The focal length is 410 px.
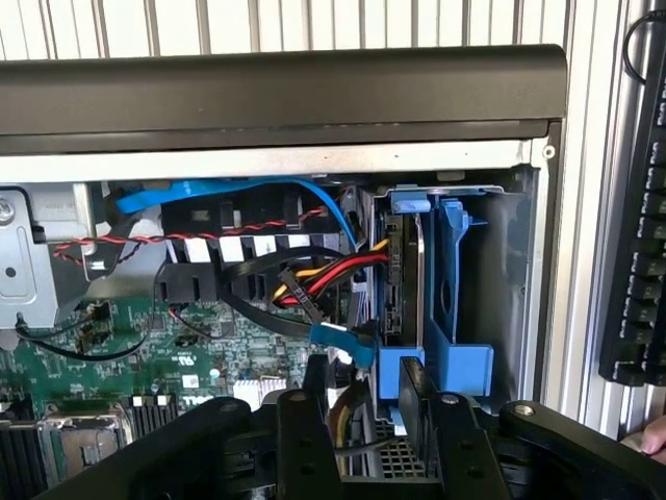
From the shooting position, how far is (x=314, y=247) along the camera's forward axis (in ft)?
0.783

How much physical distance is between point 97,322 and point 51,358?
2.26 inches

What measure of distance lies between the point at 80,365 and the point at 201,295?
176mm

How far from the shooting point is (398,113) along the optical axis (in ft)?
0.527

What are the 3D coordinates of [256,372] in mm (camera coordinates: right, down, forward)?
(-65, 101, 350)

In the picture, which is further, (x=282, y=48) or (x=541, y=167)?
(x=282, y=48)

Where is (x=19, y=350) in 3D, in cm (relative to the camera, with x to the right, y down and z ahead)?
(-26.8, 8.2, 34.6)

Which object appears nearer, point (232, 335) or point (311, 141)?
point (311, 141)

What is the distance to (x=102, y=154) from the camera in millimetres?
166

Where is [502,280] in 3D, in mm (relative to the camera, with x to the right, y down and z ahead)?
(88, 14, 213)

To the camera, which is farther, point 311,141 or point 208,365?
point 208,365

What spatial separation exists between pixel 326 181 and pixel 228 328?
193 millimetres

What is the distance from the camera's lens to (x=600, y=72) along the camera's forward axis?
32.3 centimetres

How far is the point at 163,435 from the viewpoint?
8.7 cm

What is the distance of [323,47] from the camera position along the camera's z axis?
32.1cm

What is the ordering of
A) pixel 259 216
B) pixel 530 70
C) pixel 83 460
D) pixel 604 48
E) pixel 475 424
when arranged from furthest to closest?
pixel 83 460 > pixel 604 48 > pixel 259 216 > pixel 530 70 > pixel 475 424

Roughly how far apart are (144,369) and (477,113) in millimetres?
328

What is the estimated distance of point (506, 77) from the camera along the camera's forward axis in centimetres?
15.9

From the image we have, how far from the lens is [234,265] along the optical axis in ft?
0.823

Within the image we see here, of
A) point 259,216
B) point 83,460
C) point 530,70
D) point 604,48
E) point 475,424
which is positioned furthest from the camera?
point 83,460

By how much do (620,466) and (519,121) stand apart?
127mm

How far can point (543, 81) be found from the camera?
15.9cm

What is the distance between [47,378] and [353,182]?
1.091 feet
